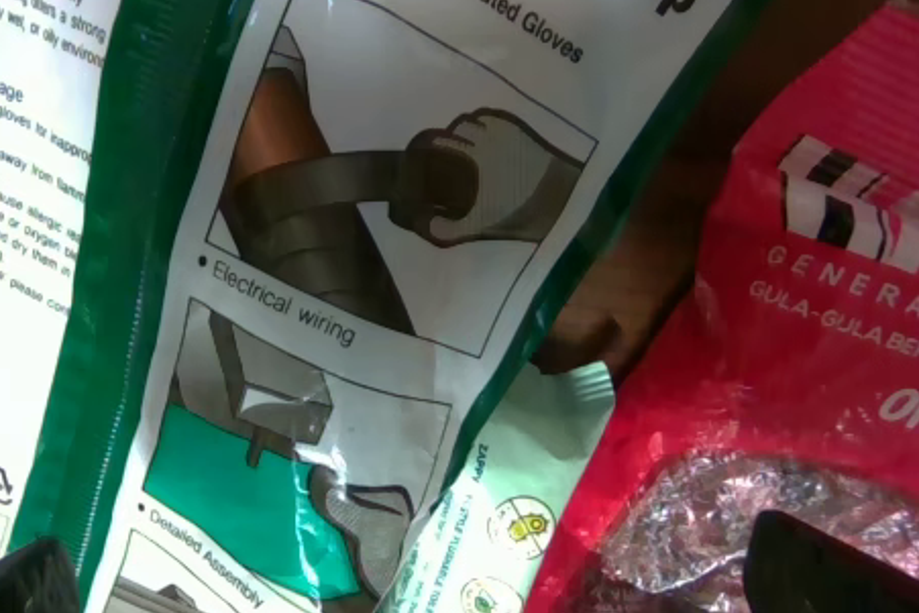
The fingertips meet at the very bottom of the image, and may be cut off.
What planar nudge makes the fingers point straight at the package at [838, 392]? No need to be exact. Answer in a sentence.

Aligning the claw with the package at [838, 392] in the gripper's frame takes 75 millimetres to the right and 17 millimetres up.

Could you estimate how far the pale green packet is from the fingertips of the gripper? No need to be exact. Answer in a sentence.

Right now, the pale green packet is 37 millimetres from the gripper tips.

